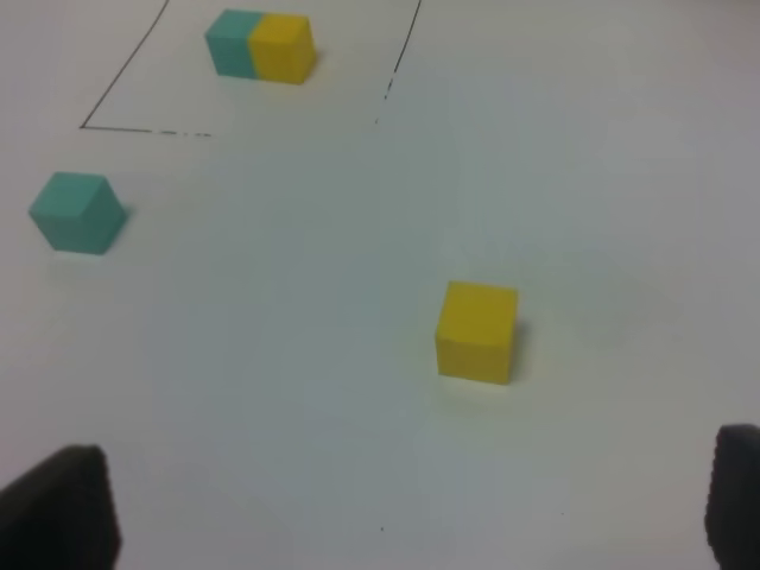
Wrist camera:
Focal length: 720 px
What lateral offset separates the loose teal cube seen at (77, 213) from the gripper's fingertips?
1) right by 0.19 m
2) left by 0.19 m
2

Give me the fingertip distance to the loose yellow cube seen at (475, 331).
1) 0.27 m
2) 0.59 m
1

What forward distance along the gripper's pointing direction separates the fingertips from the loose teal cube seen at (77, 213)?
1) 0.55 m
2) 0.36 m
2

